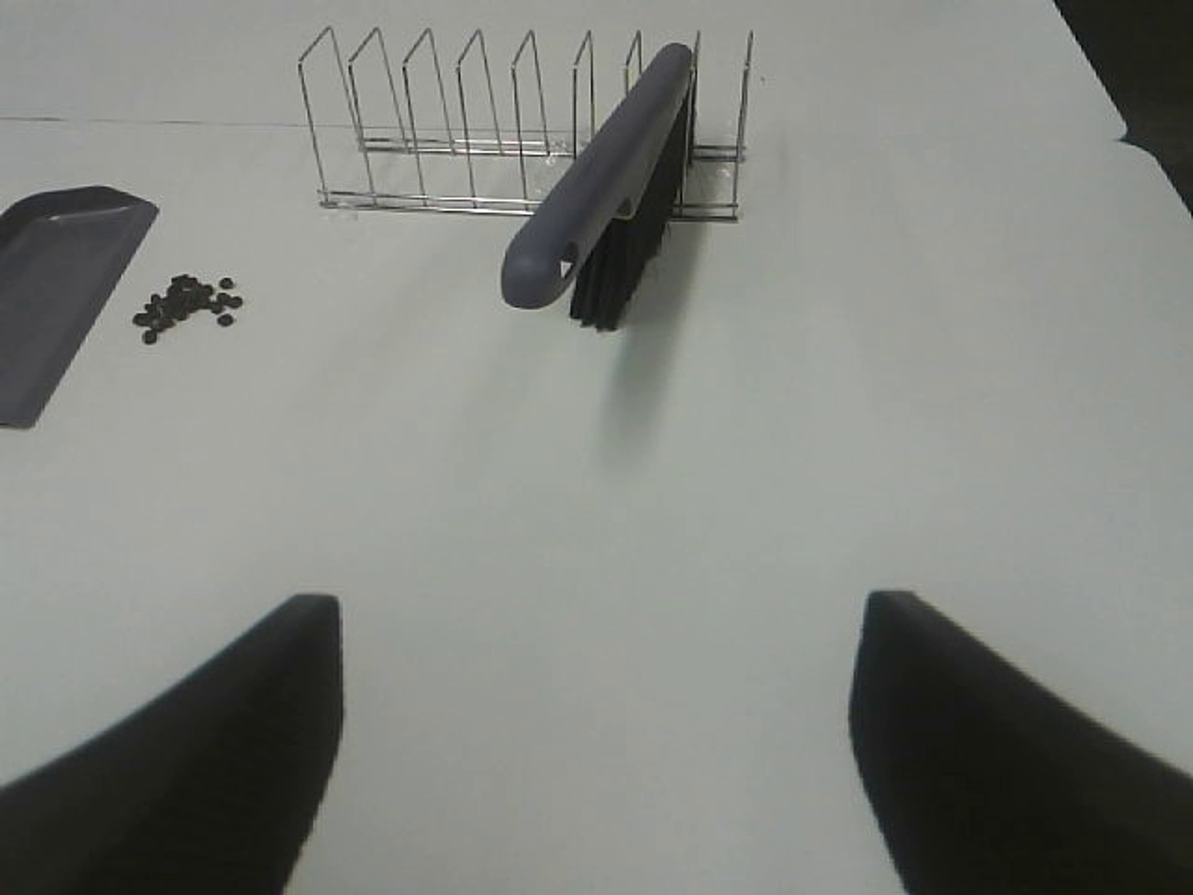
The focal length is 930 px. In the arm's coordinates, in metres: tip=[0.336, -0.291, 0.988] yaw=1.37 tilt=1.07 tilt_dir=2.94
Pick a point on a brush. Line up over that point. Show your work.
Brush: at (606, 178)
Where the gripper would land: below the image
Error right in the image ≈ 0.011 m
Error up in the image ≈ 0.337 m
Image right, in the arm's axes = (cos(yaw), sin(yaw)) = (cos(1.37), sin(1.37)) = (0.199, 0.980)
Image up, in the arm's axes = (-sin(yaw), cos(yaw)) = (-0.980, 0.199)
Move = error right × image right + error up × image up = 0.011 × (0.199, 0.980) + 0.337 × (-0.980, 0.199) = (-0.328, 0.078) m
New position = tip + move = (0.336, -0.291) + (-0.328, 0.078) = (0.008, -0.213) m
Distance to move = √((-0.328)² + 0.078²) = 0.337 m
Lined up before the move (within 0.02 m)? 0.337 ≥ 0.02, so no
